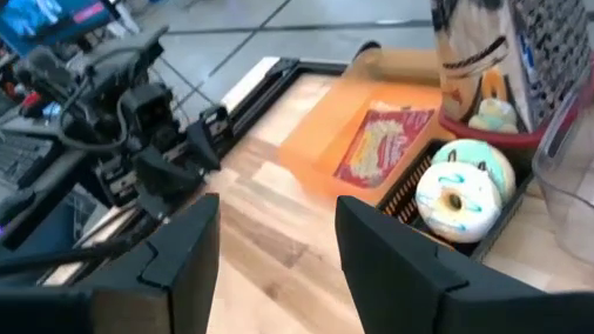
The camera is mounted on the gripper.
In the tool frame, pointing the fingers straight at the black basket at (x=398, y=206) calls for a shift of 16.6 centimetres to the right and 16.3 centimetres down.
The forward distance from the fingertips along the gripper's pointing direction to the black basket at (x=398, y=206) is 28.9 centimetres.
